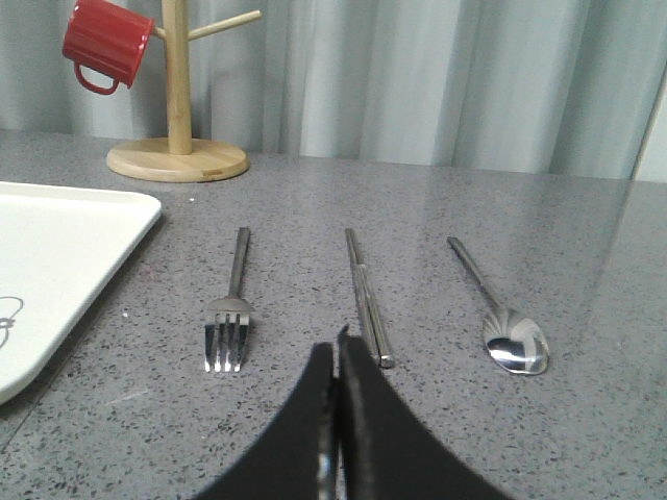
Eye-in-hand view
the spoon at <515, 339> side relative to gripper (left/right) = Right.
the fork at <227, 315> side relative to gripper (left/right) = Left.
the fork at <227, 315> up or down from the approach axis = Down.
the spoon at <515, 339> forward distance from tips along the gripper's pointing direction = 0.161 m.
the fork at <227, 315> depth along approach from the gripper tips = 0.153 m.
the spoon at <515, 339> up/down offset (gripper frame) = 0.088 m down.
